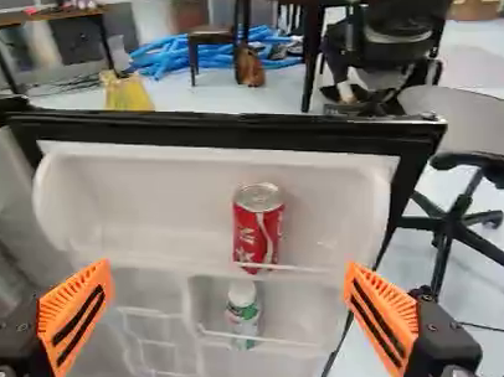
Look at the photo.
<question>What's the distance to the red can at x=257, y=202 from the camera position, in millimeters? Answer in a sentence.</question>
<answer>I'd say 305mm.</answer>
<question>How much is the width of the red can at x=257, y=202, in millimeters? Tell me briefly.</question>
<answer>48mm wide.</answer>
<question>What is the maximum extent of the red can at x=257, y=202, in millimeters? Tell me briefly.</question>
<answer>Estimated 92mm.</answer>
